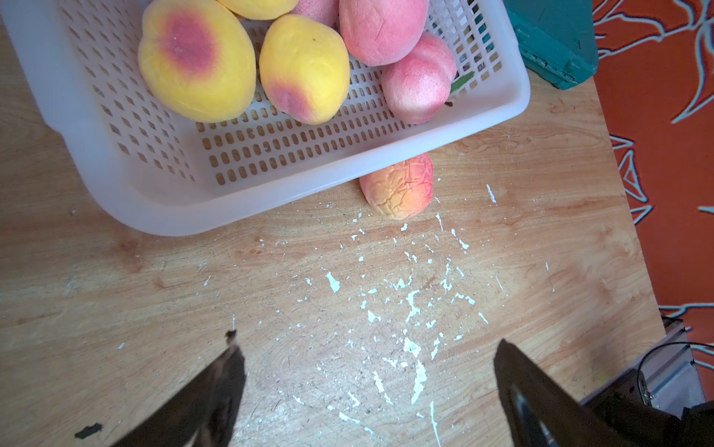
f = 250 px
In this image, pixel column 629, row 258 is behind pixel column 382, row 202 by roughly 23.2 cm.
The photo places pixel column 515, row 172 at a depth of 38.4 cm.
Measured from the camera, pixel column 528, row 85 is 25.4 cm away.
The real-world distance between pixel column 632, row 220 and pixel column 528, row 85 is approximately 46.6 cm.
Pixel column 632, row 220 has a depth from the camera of 49.9 cm.
From where the picture was taken, pixel column 562, row 93 is about 47.3 cm away.
